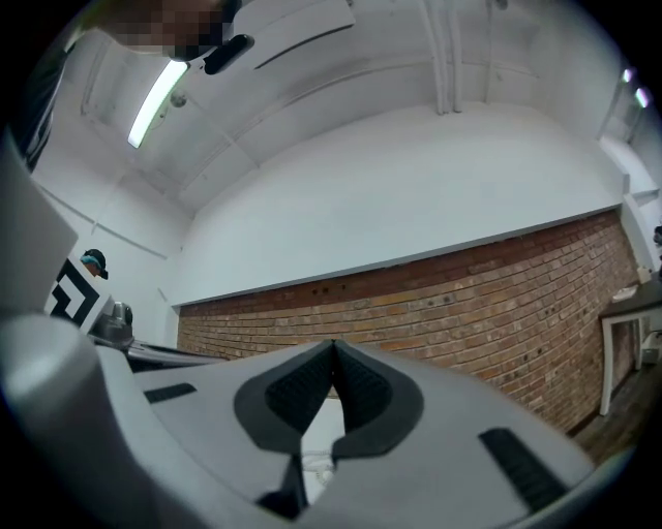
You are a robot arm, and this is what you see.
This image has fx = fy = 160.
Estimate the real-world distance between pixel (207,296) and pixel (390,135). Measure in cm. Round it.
226 centimeters.
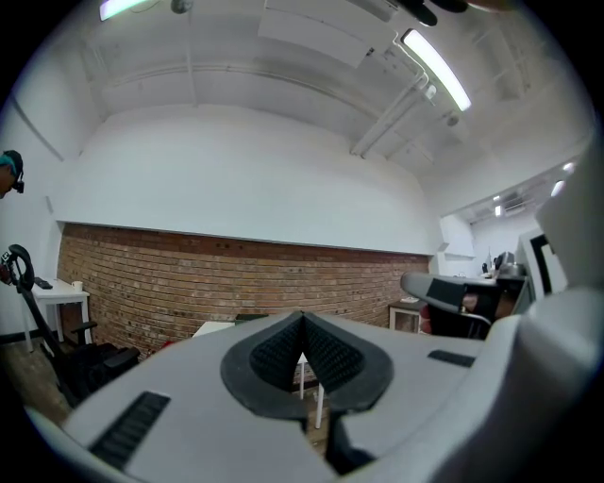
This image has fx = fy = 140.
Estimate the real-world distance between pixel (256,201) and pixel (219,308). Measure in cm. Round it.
96 centimeters.
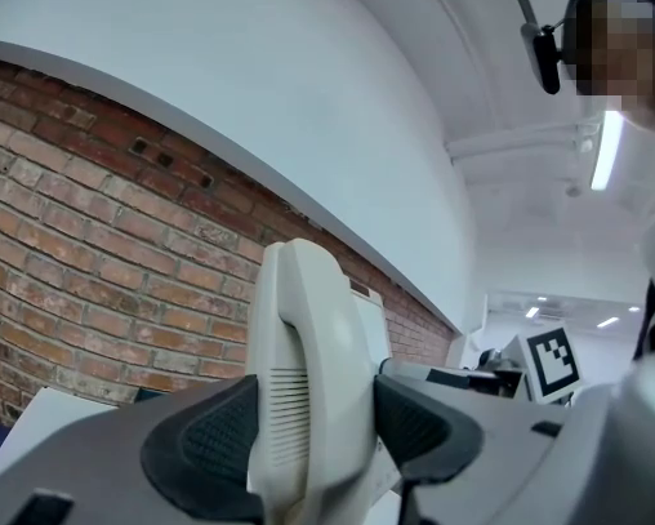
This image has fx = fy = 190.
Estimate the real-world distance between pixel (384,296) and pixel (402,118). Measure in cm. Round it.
101 centimeters.
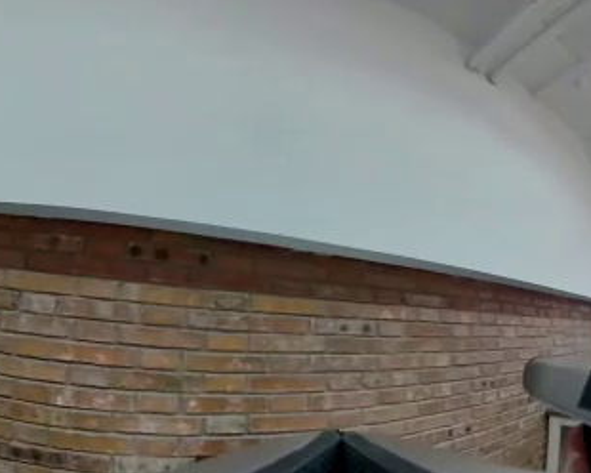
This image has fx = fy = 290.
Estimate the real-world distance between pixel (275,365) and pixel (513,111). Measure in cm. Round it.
217 centimeters.
